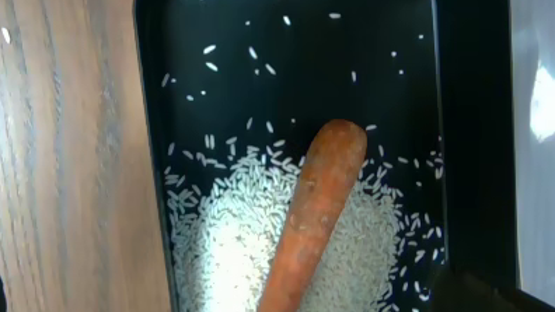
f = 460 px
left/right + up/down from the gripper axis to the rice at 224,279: 0.007 m right, 0.108 m down
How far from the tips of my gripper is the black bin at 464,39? 0.221 m
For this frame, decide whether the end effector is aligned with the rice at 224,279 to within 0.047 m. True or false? false
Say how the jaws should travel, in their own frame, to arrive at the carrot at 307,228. 0.048 m right, 0.074 m down, 0.110 m forward
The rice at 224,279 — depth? 0.242 m
